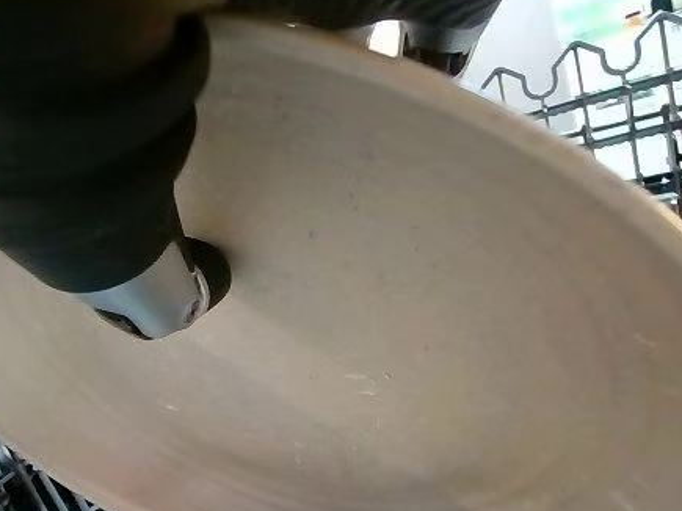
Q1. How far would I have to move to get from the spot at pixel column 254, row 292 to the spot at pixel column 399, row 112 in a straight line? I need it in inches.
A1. As the crow flies, the spot at pixel column 254, row 292 to the spot at pixel column 399, row 112 is 2.6 inches.

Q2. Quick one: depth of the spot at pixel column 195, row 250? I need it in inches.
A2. The distance between the lens and the spot at pixel column 195, row 250 is 4.2 inches.

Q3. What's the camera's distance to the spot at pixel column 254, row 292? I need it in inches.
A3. From the viewpoint of this photo, the spot at pixel column 254, row 292 is 4.7 inches away.

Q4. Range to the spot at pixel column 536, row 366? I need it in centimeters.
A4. In camera coordinates, the spot at pixel column 536, row 366 has a depth of 10.1 centimeters.

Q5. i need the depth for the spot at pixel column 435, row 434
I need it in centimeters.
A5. The spot at pixel column 435, row 434 appears at a camera distance of 12.9 centimeters.

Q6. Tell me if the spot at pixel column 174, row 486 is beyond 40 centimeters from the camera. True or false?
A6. False.

